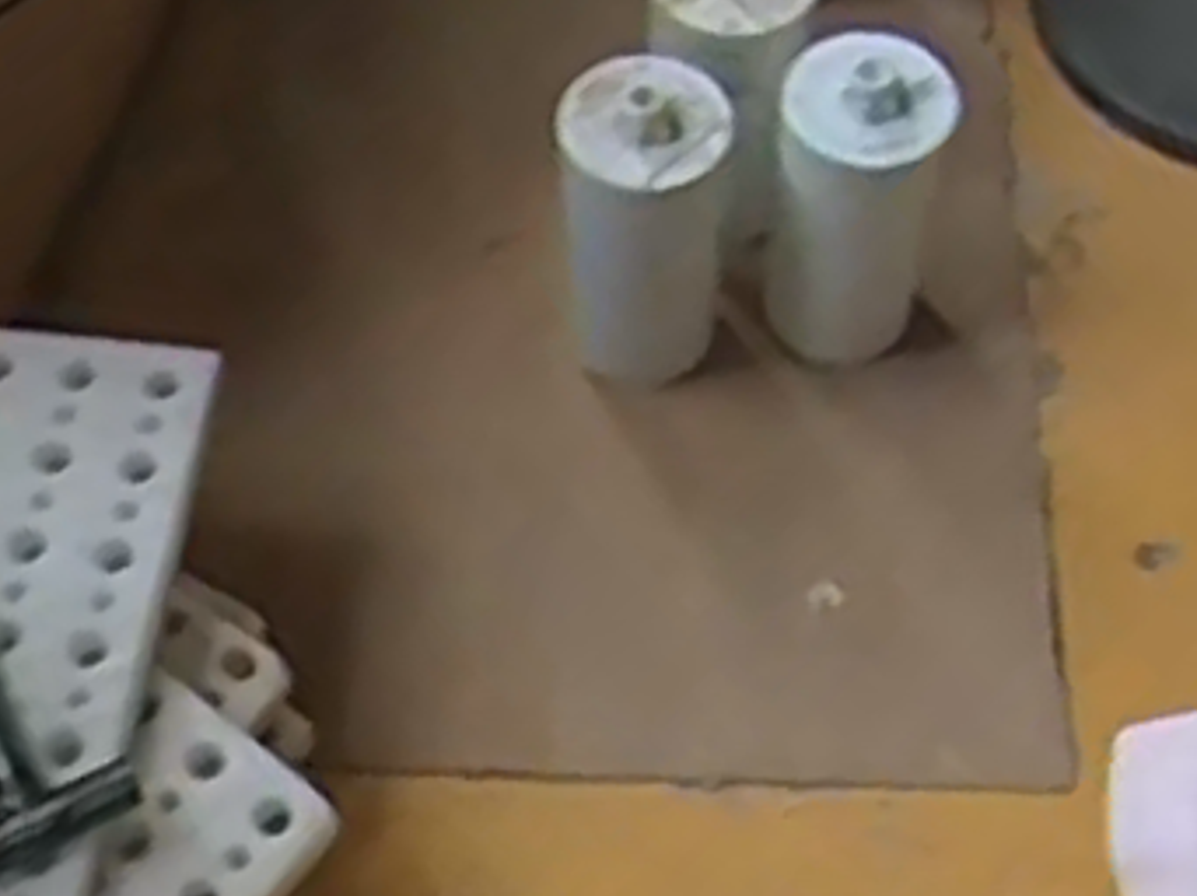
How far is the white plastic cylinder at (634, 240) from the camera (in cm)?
150.8
